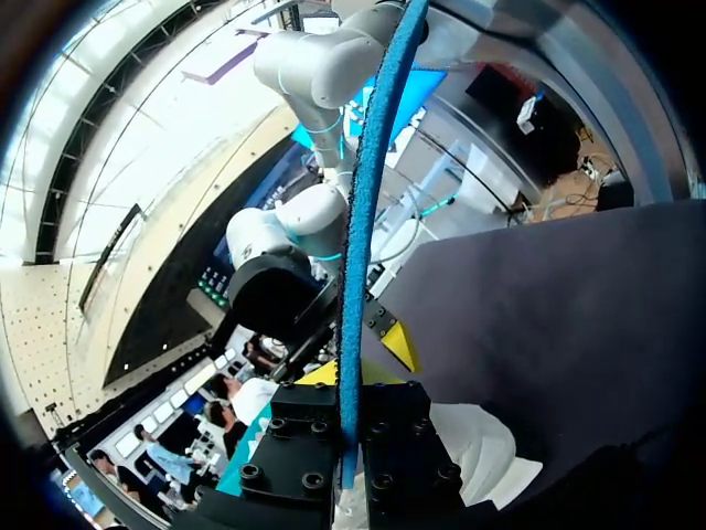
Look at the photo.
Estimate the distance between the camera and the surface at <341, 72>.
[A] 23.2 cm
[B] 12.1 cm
A

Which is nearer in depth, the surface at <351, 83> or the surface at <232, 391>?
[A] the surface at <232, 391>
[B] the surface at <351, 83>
B

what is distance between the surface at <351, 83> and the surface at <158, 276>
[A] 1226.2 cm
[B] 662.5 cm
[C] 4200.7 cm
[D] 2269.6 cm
B

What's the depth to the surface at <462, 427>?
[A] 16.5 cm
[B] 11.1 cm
B

